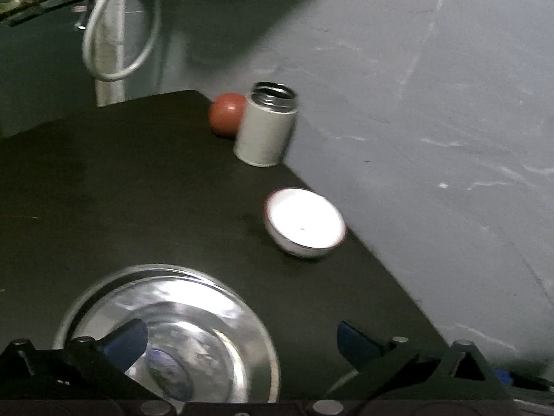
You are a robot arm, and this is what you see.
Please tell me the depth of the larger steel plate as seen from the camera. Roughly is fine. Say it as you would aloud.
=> Twenty-four centimetres.
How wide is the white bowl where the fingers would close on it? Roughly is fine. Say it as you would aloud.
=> Nine centimetres.
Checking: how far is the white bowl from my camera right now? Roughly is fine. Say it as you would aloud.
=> Thirty-four centimetres.
